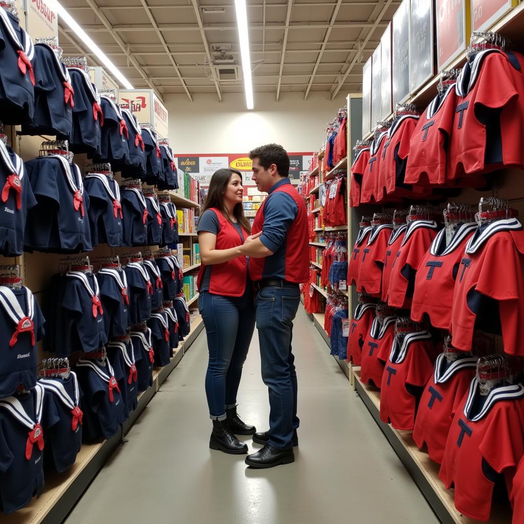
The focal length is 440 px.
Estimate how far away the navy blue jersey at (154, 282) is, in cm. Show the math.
Opposite edges: (149, 259), (158, 310)
Physical span: about 39.6 cm
Apparent span = sqrt((158 - 149)^2 + (310 - 259)^2) = 52 px
Distance = focal length * physical span / apparent span = 440 * 39.6 / 52 = 335.1 cm
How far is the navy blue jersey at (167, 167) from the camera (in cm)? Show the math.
Opposite edges: (166, 144), (165, 190)
Physical span: about 39.3 cm
Apparent span = sqrt((166 - 165)^2 + (190 - 144)^2) = 46 px
Distance = focal length * physical span / apparent span = 440 * 39.3 / 46 = 375.9 cm
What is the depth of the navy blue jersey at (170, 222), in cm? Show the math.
Opposite edges: (167, 202), (170, 247)
Physical span: about 39.1 cm
Apparent span = sqrt((170 - 167)^2 + (247 - 202)^2) = 45 px
Distance = focal length * physical span / apparent span = 440 * 39.1 / 45 = 382.3 cm
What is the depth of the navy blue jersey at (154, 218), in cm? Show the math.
Opposite edges: (153, 196), (155, 245)
Physical span: about 37.7 cm
Apparent span = sqrt((155 - 153)^2 + (245 - 196)^2) = 49 px
Distance = focal length * physical span / apparent span = 440 * 37.7 / 49 = 338.5 cm
